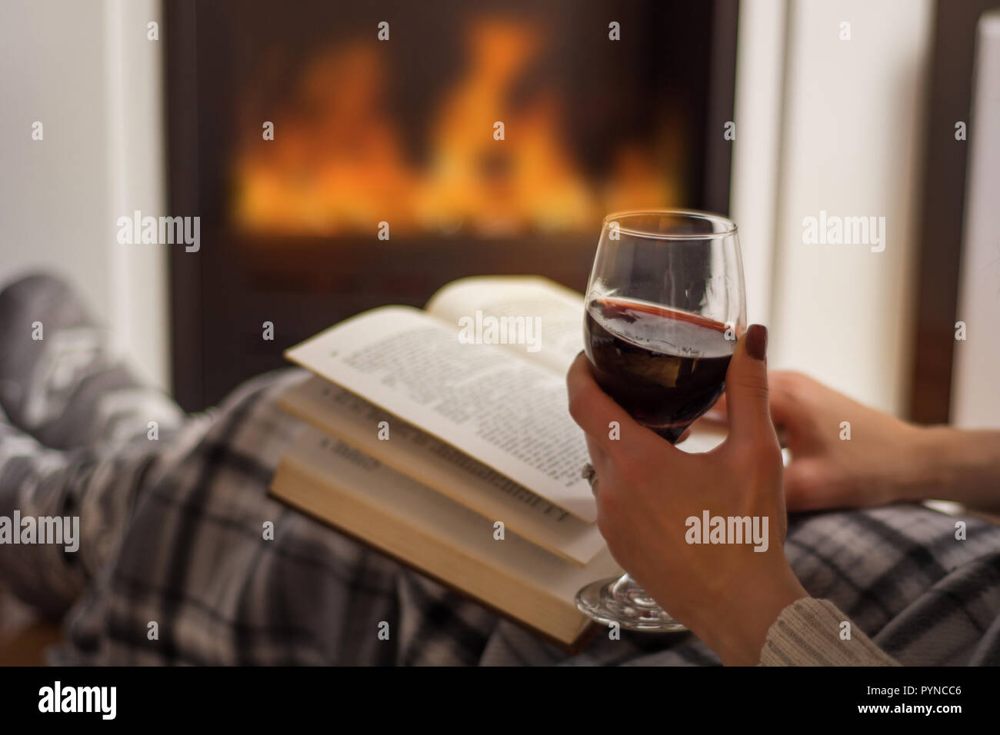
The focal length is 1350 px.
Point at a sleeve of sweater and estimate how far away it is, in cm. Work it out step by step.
Pixel: (818, 639)
Endpoints: (767, 631), (899, 664)
Size in the image = sqrt((899 - 767)**2 + (664 - 631)**2) = 136 px
Actual size ~ 5.5 cm
Depth = focal length * actual size / size in the image = 1350 * 5.5 / 136 = 54.6 cm
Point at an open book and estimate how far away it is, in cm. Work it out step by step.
Pixel: (457, 445)
Endpoints: (364, 313), (586, 631)
Size in the image = sqrt((586 - 364)**2 + (631 - 313)**2) = 388 px
Actual size ~ 19.6 cm
Depth = focal length * actual size / size in the image = 1350 * 19.6 / 388 = 68.2 cm
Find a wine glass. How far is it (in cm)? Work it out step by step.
Pixel: (660, 345)
Endpoints: (624, 627), (678, 210)
Size in the image = sqrt((678 - 624)**2 + (627 - 210)**2) = 420 px
Actual size ~ 18.8 cm
Depth = focal length * actual size / size in the image = 1350 * 18.8 / 420 = 60.4 cm
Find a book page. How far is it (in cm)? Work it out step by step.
Pixel: (433, 532)
Endpoints: (283, 457), (586, 622)
Size in the image = sqrt((586 - 283)**2 + (622 - 457)**2) = 345 px
Actual size ~ 17.2 cm
Depth = focal length * actual size / size in the image = 1350 * 17.2 / 345 = 67.3 cm
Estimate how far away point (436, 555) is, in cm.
66.9
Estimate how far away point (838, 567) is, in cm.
65.9
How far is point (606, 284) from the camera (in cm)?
61.6
